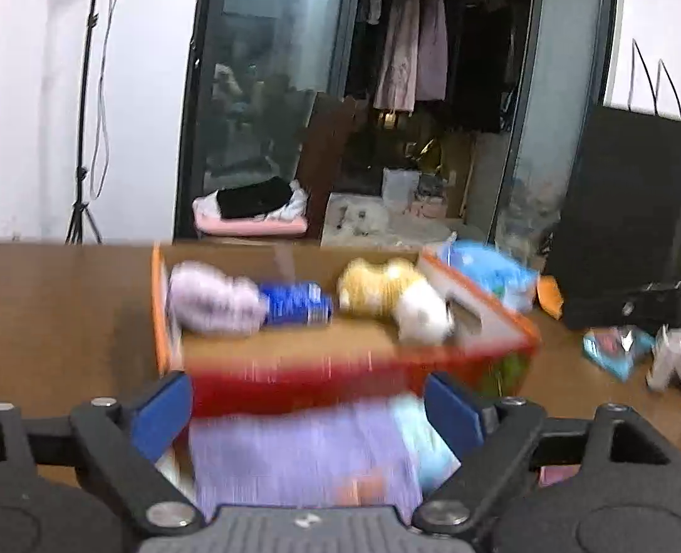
What's the as-the-crow-flies distance from the spot at pixel (x=264, y=379) to the spot at pixel (x=214, y=62)? In centimetres, please.
Answer: My estimate is 172.9 cm.
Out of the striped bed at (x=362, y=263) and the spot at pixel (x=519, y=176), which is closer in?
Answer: There isn't a striped bed in this view.
Looking at this photo, what's the depth of the spot at pixel (x=13, y=98)? In centimetres, please.
Answer: The depth is 116.1 cm.
Any blue tissue pack in view?
Answer: Yes.
Could you tell me how far apart the open cardboard box at (x=488, y=328) and the spot at pixel (x=444, y=302) really are? In centimetres, please.
Answer: They're about 7.7 cm apart.
Check the photo: how much farther is the spot at pixel (x=626, y=166) than the yellow-and-white plush toy at (x=394, y=294)? In centimetres, please.
Answer: My estimate is 8.0 cm.
